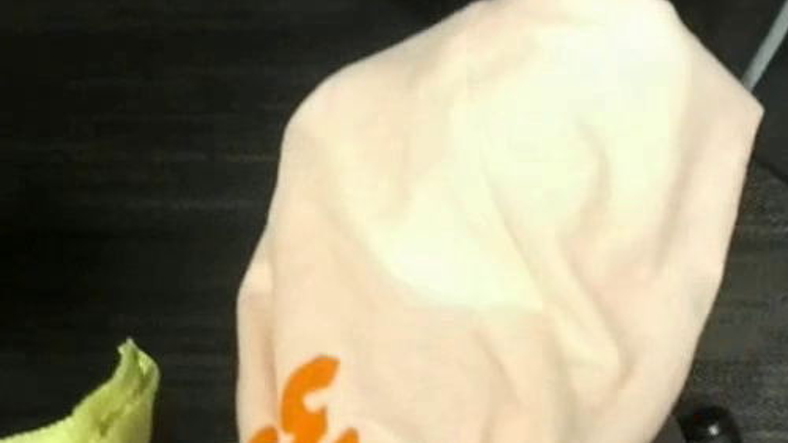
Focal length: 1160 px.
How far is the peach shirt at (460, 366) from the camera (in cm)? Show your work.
Actual span ≈ 12.7 cm
Endpoints: (237, 333), (676, 399)
Apparent span = sqrt((676 - 237)^2 + (399 - 333)^2) = 444 px
Depth = focal length * actual span / apparent span = 1160 * 12.7 / 444 = 33.2 cm
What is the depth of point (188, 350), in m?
1.427
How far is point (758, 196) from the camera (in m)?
1.310
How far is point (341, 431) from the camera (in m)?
0.284
